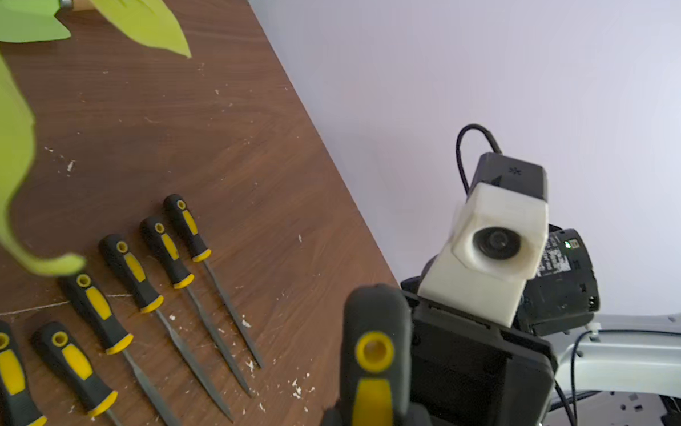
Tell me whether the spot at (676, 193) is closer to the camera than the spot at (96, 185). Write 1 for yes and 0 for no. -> 0
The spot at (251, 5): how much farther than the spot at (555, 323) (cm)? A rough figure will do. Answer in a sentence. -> The additional distance from the camera to the spot at (251, 5), beyond the spot at (555, 323), is 41 cm.
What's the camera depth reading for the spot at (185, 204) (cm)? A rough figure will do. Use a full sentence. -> The camera's distance to the spot at (185, 204) comes out to 35 cm.
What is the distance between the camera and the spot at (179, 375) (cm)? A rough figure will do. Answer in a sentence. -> Relative to the camera, the spot at (179, 375) sits at a depth of 31 cm.
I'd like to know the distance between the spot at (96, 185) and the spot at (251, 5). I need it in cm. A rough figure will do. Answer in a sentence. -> The 3D distance between the spot at (96, 185) and the spot at (251, 5) comes to 48 cm.
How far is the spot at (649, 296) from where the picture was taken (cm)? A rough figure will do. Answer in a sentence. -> Relative to the camera, the spot at (649, 296) sits at a depth of 63 cm.
